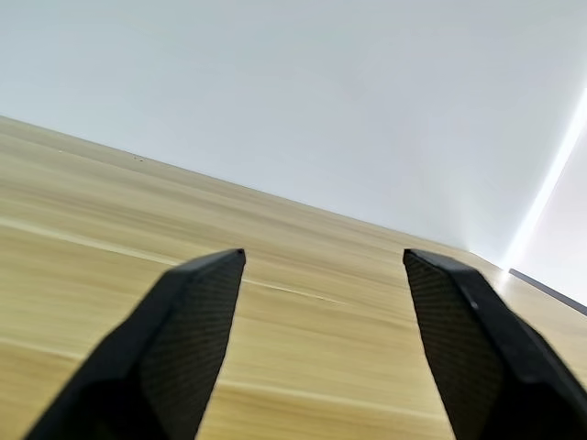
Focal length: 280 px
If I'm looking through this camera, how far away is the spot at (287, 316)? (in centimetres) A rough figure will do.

25 cm

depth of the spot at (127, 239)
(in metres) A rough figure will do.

0.28 m

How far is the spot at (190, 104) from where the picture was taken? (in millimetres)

545 mm

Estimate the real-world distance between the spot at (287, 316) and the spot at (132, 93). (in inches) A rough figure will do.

21 in

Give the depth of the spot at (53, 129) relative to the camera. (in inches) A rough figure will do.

22 in

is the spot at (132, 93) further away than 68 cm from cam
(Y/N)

N

